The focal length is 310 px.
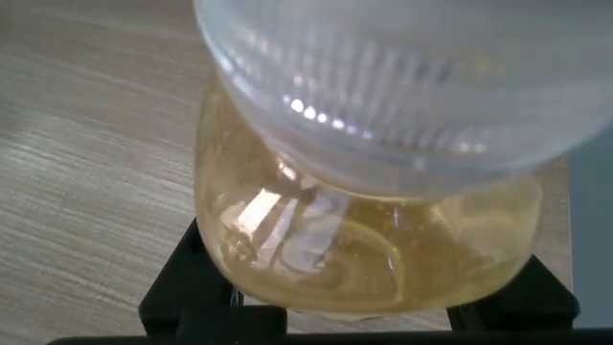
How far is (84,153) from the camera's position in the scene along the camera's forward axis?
22.6 centimetres

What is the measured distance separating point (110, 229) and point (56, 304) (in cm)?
4.9

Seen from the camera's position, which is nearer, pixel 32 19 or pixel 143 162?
pixel 143 162

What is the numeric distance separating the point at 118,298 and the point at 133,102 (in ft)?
0.478

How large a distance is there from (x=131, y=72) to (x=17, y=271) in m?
0.163

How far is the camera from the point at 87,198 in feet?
0.688

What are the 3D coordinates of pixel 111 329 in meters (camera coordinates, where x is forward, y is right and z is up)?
(0.174, -0.108, -0.091)

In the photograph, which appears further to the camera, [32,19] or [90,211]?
[32,19]

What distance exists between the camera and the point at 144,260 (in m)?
0.190

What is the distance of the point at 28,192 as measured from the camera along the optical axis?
8.45 inches

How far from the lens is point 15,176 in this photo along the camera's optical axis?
220 millimetres

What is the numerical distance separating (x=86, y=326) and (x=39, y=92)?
196 millimetres

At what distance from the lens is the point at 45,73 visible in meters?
0.265

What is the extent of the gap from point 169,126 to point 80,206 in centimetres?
7.9

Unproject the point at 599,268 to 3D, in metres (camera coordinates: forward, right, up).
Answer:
(0.179, 0.172, -0.059)

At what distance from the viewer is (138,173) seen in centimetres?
21.6

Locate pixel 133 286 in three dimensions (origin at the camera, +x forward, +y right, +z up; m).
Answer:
(0.183, -0.101, -0.070)

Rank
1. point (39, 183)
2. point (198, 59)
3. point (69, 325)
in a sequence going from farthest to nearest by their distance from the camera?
1. point (198, 59)
2. point (39, 183)
3. point (69, 325)

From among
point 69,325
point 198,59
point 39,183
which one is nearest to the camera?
point 69,325

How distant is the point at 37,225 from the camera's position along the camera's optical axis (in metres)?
0.203

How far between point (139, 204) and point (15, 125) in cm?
13.3

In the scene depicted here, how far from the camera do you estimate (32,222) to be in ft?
0.671

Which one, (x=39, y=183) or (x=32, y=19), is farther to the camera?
(x=32, y=19)
